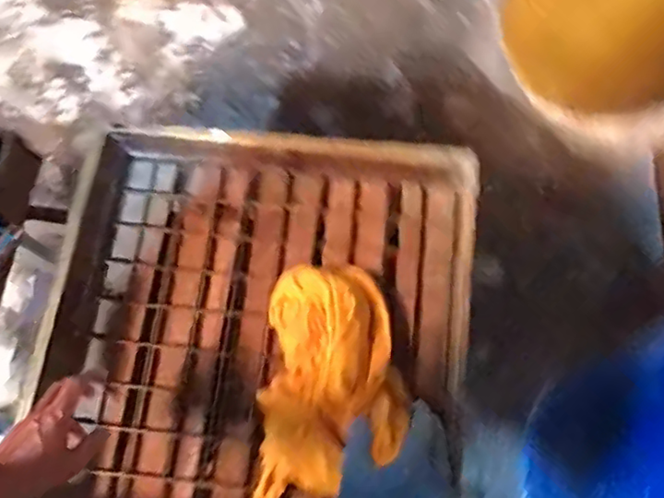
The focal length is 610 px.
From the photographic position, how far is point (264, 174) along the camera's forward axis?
94.1 centimetres

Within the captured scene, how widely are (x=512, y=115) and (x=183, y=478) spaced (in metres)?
1.354

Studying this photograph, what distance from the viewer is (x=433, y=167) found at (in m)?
0.901

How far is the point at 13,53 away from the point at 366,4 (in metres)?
1.061

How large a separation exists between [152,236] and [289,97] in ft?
3.077

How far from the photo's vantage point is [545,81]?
5.448ft

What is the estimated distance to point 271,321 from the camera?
34.02 inches

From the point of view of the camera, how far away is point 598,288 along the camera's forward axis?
158.2 centimetres

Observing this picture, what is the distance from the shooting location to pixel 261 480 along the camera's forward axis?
0.799 m

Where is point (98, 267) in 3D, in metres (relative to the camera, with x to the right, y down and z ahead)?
(-0.345, 0.028, 0.924)

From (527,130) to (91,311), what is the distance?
1300 mm

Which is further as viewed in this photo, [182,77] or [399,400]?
[182,77]

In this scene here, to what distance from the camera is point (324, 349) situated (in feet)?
2.672

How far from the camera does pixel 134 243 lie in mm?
930

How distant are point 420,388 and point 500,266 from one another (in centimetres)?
112.3

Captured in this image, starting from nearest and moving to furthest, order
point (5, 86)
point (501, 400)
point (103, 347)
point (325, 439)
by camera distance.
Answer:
1. point (325, 439)
2. point (103, 347)
3. point (501, 400)
4. point (5, 86)

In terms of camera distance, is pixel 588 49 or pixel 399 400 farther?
pixel 588 49

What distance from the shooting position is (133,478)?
83.6 centimetres

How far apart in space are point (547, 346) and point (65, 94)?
1.522 metres

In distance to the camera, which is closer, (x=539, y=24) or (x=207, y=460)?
(x=207, y=460)

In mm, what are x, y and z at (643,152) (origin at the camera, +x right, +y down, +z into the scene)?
(832, -258, 1603)

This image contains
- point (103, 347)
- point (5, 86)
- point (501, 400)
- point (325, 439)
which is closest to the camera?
point (325, 439)

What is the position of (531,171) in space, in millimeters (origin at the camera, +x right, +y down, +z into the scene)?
(577, -225, 1749)
